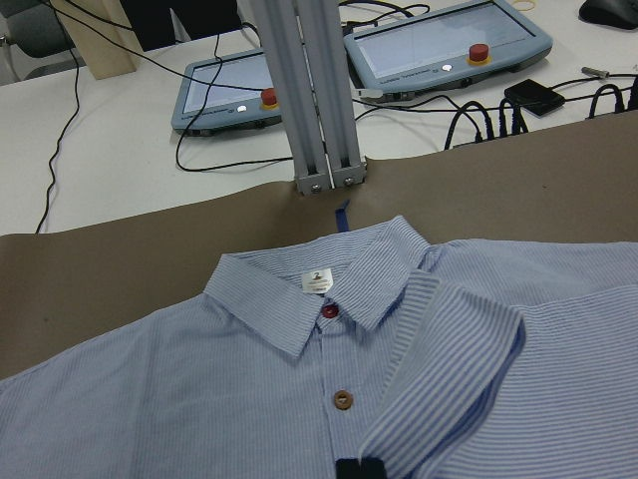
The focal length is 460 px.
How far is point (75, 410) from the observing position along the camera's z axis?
0.34m

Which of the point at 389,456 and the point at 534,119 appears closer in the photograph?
the point at 389,456

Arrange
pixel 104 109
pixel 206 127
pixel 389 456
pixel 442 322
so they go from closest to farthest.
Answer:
pixel 389 456, pixel 442 322, pixel 206 127, pixel 104 109

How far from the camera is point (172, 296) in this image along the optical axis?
0.40 metres

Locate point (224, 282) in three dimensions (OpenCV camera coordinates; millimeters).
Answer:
(-80, 38, 388)

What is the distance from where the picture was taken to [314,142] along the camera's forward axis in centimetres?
41.2

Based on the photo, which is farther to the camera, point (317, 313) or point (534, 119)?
point (534, 119)

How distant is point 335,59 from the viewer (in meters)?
0.36

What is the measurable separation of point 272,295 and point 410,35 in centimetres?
61.9

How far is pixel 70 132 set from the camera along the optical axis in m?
0.85

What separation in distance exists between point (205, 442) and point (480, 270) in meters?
0.24

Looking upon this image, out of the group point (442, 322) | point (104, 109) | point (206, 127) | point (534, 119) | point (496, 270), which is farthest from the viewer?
point (104, 109)

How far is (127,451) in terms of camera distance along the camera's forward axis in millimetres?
317

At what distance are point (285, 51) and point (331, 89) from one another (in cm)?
4.9

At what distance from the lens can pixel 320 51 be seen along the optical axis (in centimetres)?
35.5

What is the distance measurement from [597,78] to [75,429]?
77.9 cm

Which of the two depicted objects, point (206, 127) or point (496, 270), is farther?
point (206, 127)

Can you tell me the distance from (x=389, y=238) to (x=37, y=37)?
2.06m

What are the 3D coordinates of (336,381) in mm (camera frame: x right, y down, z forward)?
(11, 100, 322)

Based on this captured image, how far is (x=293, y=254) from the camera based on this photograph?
0.41 metres

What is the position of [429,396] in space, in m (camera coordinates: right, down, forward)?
(0.041, 0.059, 0.172)

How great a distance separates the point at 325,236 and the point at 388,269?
0.07 meters

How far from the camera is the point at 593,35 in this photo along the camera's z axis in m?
0.76
